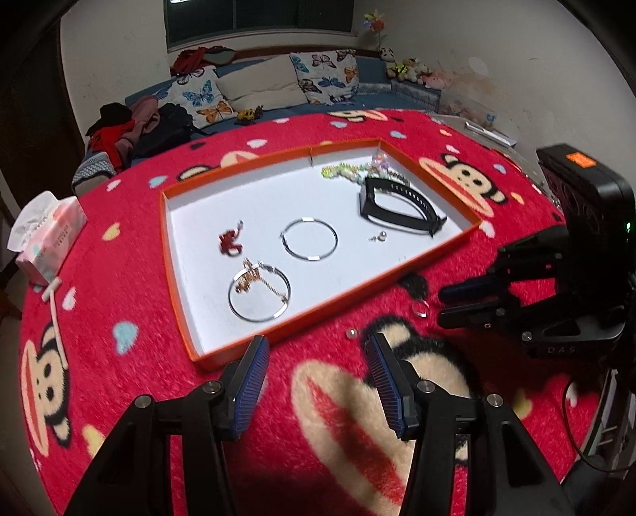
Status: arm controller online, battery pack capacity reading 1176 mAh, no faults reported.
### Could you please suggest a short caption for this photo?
Jewellery tray on a red cartoon blanket

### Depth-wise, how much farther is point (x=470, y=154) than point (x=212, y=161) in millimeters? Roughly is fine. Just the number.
78

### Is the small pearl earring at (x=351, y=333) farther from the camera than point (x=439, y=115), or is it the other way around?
point (x=439, y=115)

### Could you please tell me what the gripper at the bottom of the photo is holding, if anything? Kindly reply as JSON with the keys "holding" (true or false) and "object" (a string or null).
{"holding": false, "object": null}

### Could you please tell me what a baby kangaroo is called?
A joey

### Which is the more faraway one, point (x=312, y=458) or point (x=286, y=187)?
point (x=286, y=187)

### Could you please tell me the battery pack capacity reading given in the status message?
1176 mAh

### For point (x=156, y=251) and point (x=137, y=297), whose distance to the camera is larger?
point (x=156, y=251)

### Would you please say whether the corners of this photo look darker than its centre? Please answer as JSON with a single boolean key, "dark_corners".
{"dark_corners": true}

